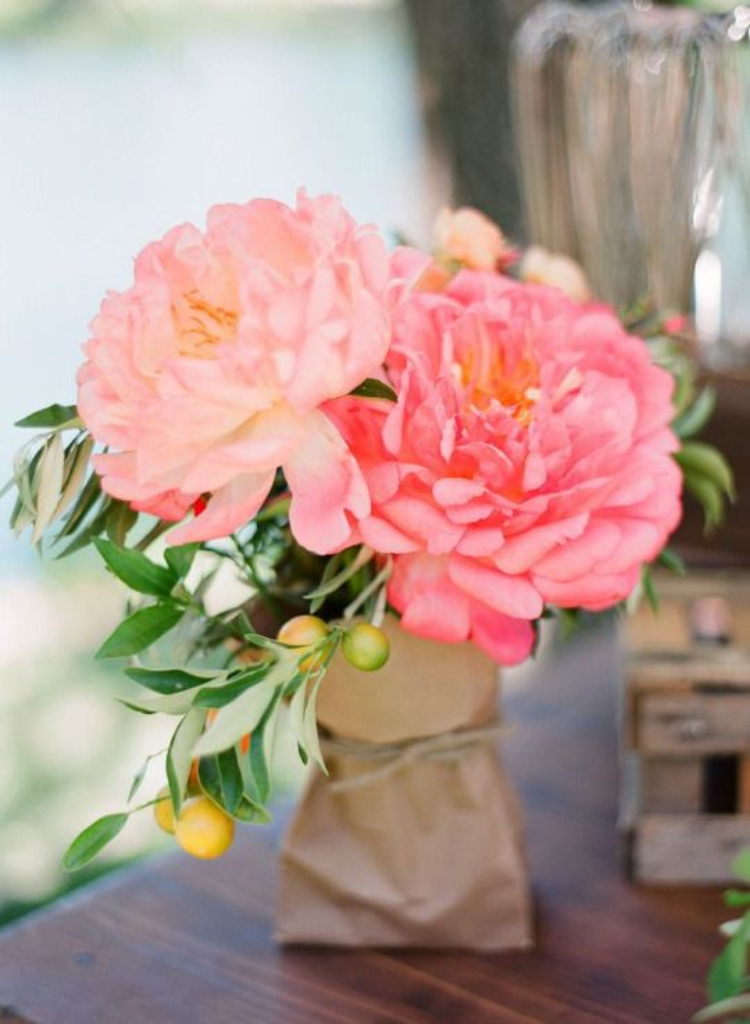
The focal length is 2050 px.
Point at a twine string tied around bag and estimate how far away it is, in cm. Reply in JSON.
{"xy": [404, 752], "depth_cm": 94.5}
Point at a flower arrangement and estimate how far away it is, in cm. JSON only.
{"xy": [350, 470], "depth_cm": 79.5}
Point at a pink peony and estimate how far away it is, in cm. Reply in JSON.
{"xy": [513, 460], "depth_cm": 81.6}
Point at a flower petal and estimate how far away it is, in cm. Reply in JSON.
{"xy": [324, 488], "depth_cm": 79.4}
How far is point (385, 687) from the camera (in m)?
0.929
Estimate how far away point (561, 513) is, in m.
0.824
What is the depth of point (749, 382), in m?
1.214
